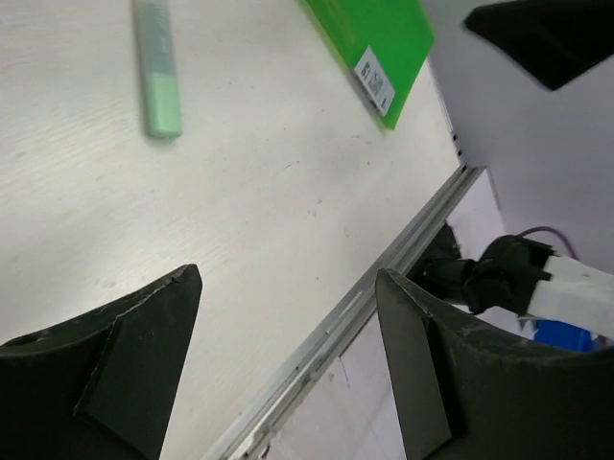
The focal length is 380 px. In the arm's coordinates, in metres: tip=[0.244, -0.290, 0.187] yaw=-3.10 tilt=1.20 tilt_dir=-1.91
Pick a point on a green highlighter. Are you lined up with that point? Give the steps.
Green highlighter: at (160, 86)
Going straight down, the gripper lands at: (133, 283)
Offset right in the image ≈ 0.000 m
Offset up in the image ≈ 0.142 m
Image right, in the arm's axes = (cos(yaw), sin(yaw)) = (cos(-3.10), sin(-3.10)) = (-0.999, -0.042)
Image up, in the arm's axes = (-sin(yaw), cos(yaw)) = (0.042, -0.999)
Move = offset right · image right + offset up · image up = 0.000 · (-0.999, -0.042) + 0.142 · (0.042, -0.999) = (0.006, -0.142) m
Goal = tip + move = (0.244, -0.290) + (0.006, -0.142) = (0.250, -0.432) m
Distance to move = √(0.006² + (-0.142)²) = 0.142 m
Lined up (within 0.02 m)? 0.142 ≥ 0.02, so no
